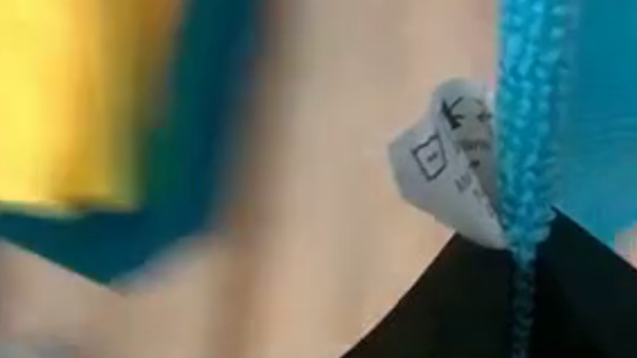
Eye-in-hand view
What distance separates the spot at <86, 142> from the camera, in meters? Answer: 0.393 meters.
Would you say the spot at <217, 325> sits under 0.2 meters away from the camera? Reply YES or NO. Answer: NO.
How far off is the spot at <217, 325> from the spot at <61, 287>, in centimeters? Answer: 12.3 centimeters.
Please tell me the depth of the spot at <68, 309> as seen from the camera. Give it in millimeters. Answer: 507 millimeters.
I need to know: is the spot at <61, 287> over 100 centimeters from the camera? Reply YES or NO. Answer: NO.
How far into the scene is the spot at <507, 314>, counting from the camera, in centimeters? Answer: 7.3 centimeters.
